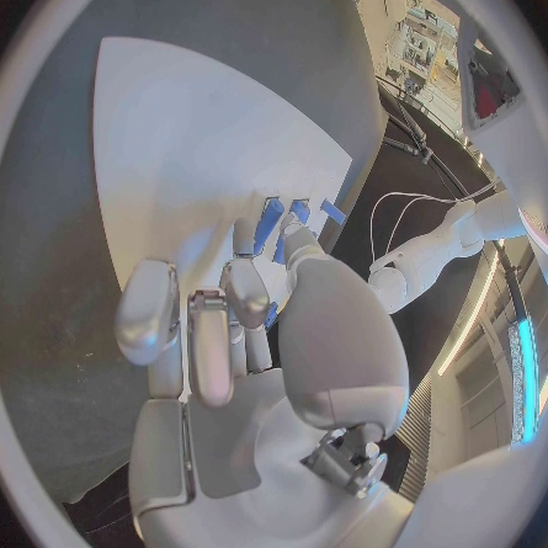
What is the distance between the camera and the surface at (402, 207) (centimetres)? 53.6
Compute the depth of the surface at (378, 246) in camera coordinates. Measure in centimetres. 61.3
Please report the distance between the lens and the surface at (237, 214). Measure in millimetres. 134
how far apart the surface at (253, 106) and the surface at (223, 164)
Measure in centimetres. 3.8
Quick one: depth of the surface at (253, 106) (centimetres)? 8.9
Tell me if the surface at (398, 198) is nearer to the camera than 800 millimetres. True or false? True
